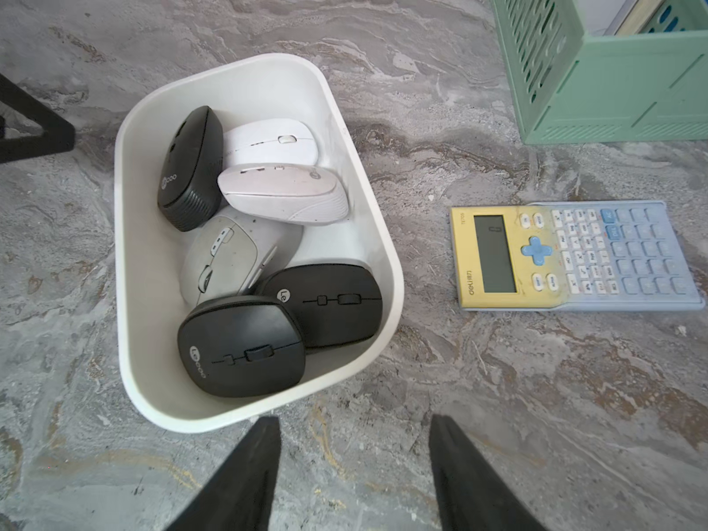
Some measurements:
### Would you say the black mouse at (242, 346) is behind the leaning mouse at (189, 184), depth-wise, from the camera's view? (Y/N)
N

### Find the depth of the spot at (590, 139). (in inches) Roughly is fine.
Roughly 11 inches.

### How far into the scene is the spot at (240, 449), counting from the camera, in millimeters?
That's 78 millimeters.

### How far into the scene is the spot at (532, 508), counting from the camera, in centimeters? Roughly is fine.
Close to 19 centimeters.

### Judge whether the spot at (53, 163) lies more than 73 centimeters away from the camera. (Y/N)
N

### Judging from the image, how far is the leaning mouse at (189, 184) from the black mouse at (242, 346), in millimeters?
It comes to 121 millimeters.

